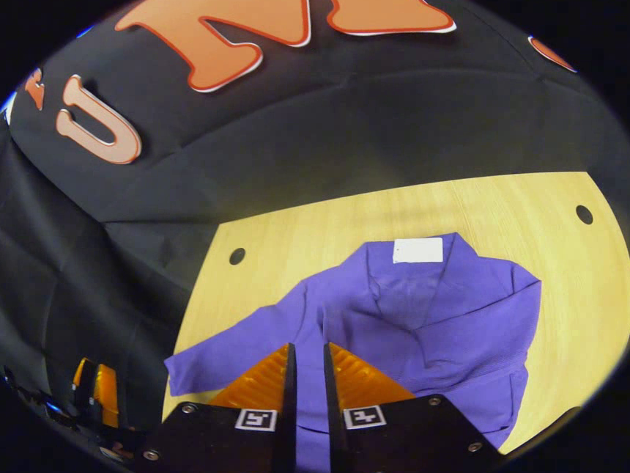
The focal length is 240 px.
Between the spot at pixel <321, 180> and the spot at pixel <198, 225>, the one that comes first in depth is the spot at pixel <321, 180>.
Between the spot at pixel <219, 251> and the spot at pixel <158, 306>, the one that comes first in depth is the spot at pixel <219, 251>.
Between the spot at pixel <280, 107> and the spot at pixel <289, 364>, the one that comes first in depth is the spot at pixel <289, 364>.
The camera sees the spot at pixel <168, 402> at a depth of 38.1 cm.
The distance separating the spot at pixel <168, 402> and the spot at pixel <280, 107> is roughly 79.0 cm.
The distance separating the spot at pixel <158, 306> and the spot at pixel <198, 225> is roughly 47.8 cm.
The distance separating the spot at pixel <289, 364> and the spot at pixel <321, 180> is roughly 43.7 cm.
